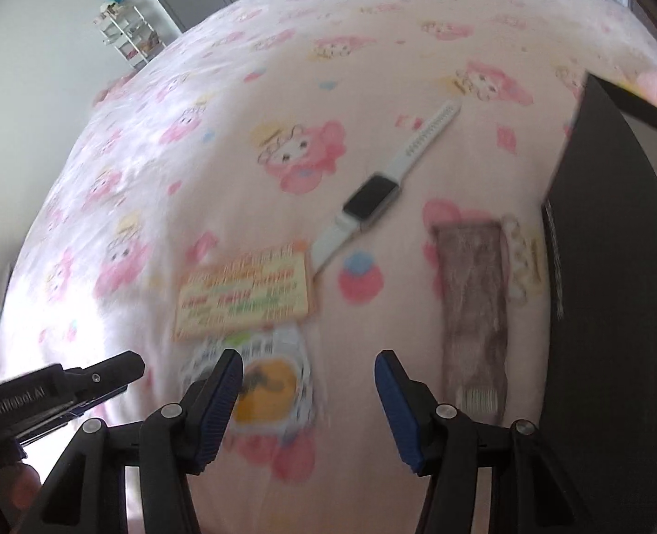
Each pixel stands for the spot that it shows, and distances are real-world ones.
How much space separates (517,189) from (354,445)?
194 millimetres

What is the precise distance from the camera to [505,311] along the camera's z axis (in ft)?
0.45

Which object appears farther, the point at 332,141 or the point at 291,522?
the point at 332,141

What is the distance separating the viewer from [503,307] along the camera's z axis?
136mm

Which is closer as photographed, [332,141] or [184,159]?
[332,141]

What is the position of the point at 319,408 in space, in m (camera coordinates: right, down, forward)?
(-0.004, 0.076, 0.143)

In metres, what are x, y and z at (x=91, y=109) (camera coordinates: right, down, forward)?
(-1.587, -1.122, 1.233)

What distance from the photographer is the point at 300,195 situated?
0.21m

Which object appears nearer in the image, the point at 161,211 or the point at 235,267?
the point at 235,267

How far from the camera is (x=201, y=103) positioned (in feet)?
1.08

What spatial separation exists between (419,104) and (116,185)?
38.8 centimetres

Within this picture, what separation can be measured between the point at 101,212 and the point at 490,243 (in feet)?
1.39

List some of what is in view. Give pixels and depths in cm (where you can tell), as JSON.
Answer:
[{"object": "pink cartoon-print bed cover", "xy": [218, 101], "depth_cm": 31.5}, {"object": "black box", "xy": [609, 264]}, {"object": "white-strapped smartwatch", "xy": [372, 199], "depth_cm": 19.2}]

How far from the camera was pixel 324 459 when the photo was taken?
13.0cm

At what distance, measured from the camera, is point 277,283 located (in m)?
0.18

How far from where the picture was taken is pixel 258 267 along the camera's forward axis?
0.624ft

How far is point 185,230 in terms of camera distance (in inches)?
8.82

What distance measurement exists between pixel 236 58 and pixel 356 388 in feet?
1.67
